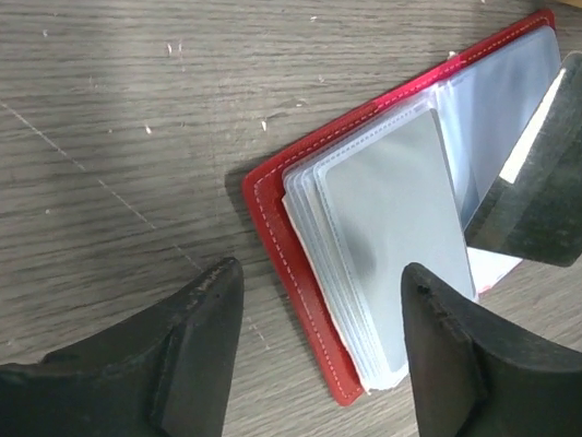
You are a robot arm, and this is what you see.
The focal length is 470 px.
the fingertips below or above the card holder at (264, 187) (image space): below
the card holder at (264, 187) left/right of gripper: left
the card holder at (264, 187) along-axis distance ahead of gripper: 0.016 m
